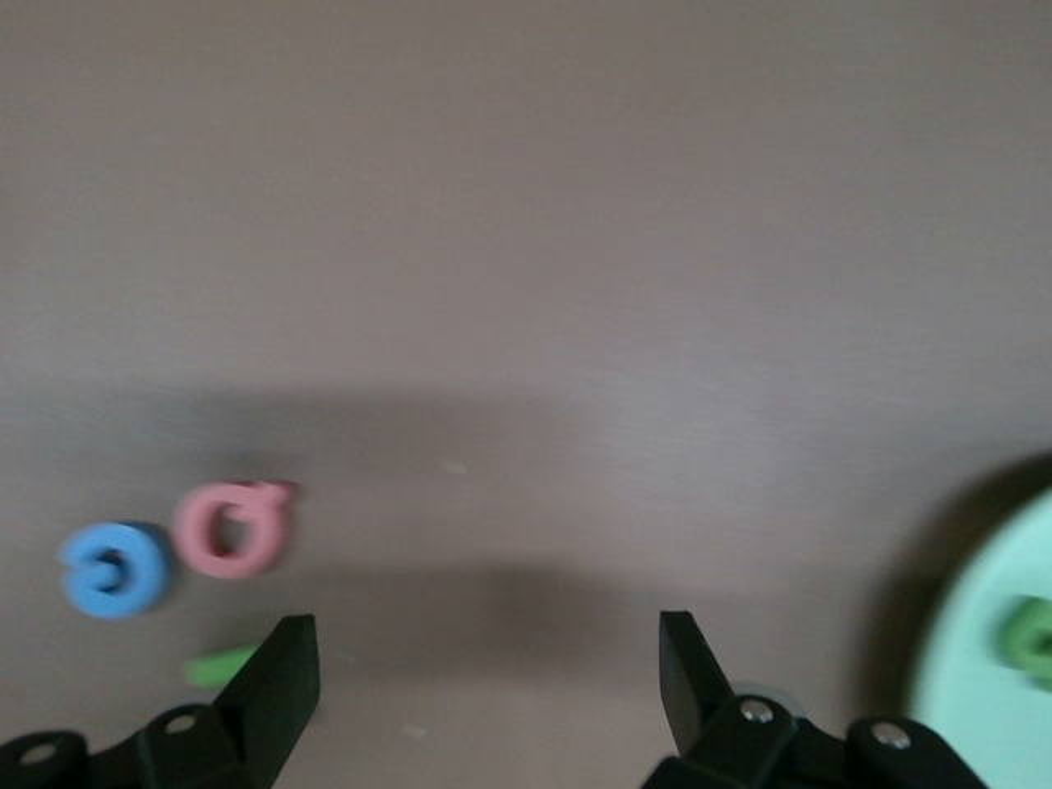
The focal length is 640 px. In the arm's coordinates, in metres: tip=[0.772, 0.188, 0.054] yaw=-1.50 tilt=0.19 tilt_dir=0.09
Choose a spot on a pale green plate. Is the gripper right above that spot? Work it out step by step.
Pale green plate: pixel (987, 709)
Where the gripper would land: (498, 582)
Error right in the picture ≈ 0.162 m
Error up in the picture ≈ -0.043 m
Picture right, in the arm's axes = (cos(yaw), sin(yaw)) = (cos(-1.50), sin(-1.50)) = (0.071, -0.997)
Picture up, in the arm's axes = (-sin(yaw), cos(yaw)) = (0.997, 0.071)
Move = error right × picture right + error up × picture up = 0.162 × (0.071, -0.997) + (-0.043) × (0.997, 0.071) = (-0.031, -0.165) m
New position = tip + move = (0.772, 0.188) + (-0.031, -0.165) = (0.741, 0.023) m
Distance to move = √((-0.031)² + (-0.165)²) = 0.168 m
Lined up (within 0.02 m)? 0.168 ≥ 0.02, so no
